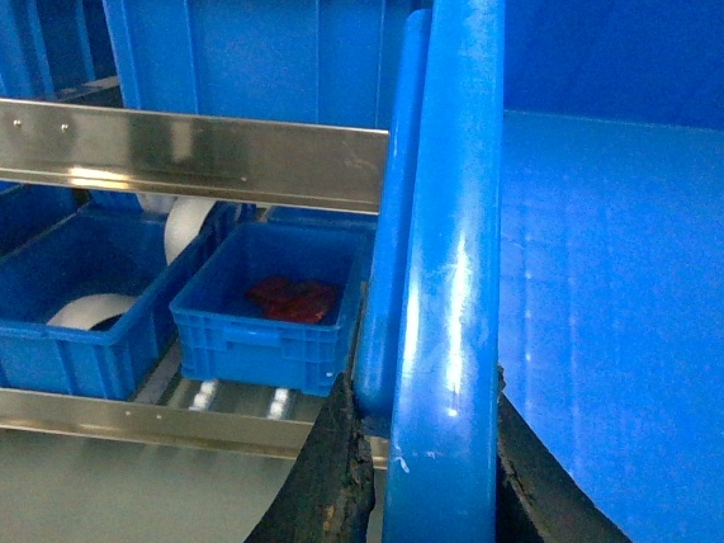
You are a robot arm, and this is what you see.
- quick check: the surface at <569, 212> or the surface at <159, 435> closer to cam? Answer in a sentence.
- From the camera's viewpoint, the closer of the surface at <569, 212> and the surface at <159, 435> is the surface at <569, 212>.
- What distance separates the box near <260, 345> from the camera? I need it in cm. Answer in a sentence.
- In this image, the depth of the box near <260, 345> is roughly 88.1 cm.
- Can you estimate how far the box near <260, 345> is from the surface at <569, 212>? I need it in cm. Answer in a sentence.
- A string stretched from the surface at <569, 212> to the box near <260, 345> would measure 69.0 cm.
- What's the depth of the surface at <79, 208> in this frame? I need it in cm. Answer in a sentence.
- From the lens, the surface at <79, 208> is about 124.6 cm away.
- From this vantage point, how far off is the surface at <517, 131>? I need it in cm. Answer in a sentence.
- The camera sees the surface at <517, 131> at a depth of 29.4 cm.
